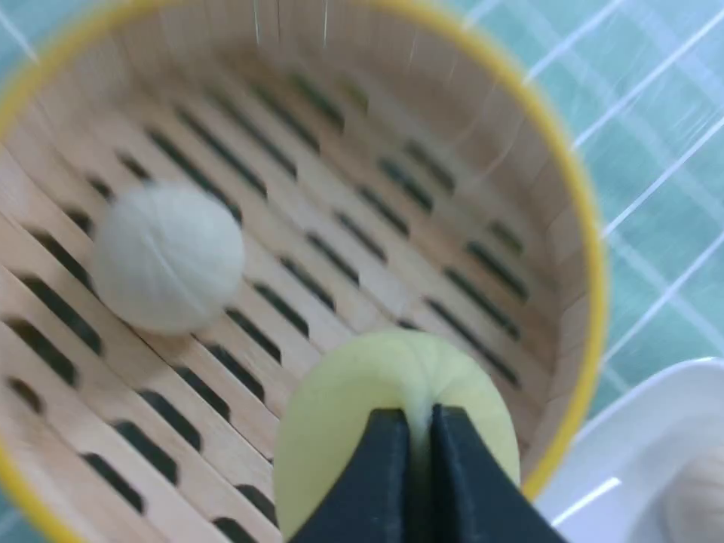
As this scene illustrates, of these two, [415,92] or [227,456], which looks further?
[415,92]

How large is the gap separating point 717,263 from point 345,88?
0.193 metres

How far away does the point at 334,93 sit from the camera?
290 mm

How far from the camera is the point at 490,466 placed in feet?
0.306

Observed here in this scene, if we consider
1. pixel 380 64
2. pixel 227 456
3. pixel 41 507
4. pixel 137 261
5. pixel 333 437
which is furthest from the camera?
pixel 380 64

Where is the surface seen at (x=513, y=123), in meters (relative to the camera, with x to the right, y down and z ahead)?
(0.059, -0.058, 0.263)

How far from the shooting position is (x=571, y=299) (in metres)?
0.263

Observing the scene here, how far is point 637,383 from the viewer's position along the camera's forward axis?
300mm

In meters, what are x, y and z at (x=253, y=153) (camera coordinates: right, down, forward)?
(-0.045, -0.048, 0.282)

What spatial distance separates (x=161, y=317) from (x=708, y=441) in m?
0.229

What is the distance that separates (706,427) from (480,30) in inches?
8.35

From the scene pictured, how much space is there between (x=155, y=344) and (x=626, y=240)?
0.703ft

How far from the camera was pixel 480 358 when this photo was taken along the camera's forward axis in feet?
0.885

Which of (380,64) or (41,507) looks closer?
(41,507)

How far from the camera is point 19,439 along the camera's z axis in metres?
0.234

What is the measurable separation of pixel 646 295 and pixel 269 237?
6.87 inches

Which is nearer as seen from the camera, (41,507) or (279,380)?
(41,507)

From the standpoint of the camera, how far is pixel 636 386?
0.274m

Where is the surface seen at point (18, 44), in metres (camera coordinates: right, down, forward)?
(-0.152, -0.100, 0.310)

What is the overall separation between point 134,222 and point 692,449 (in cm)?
24.1

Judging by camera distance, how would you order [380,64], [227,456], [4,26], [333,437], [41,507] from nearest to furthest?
[333,437], [41,507], [227,456], [380,64], [4,26]

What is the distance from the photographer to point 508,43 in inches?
13.28

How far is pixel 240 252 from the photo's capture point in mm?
249
